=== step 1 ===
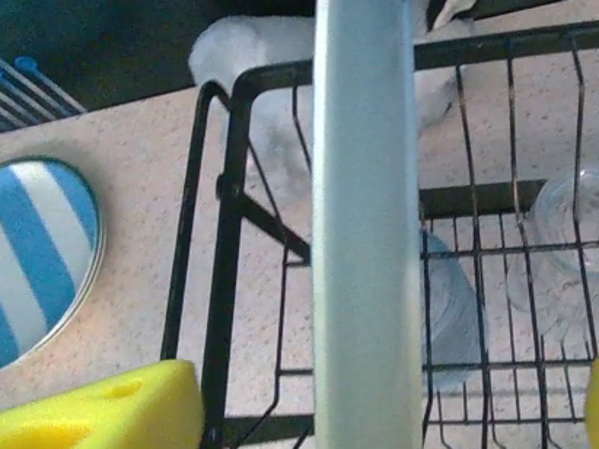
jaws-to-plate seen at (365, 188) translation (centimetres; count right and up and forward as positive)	[-0.4, 3.8, -0.2]
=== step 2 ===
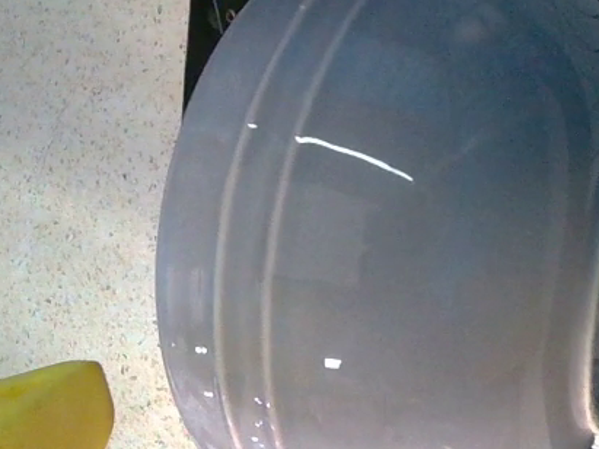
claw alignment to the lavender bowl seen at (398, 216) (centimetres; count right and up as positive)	[0.1, 2.9]
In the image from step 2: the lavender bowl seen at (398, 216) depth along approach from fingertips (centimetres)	0.7
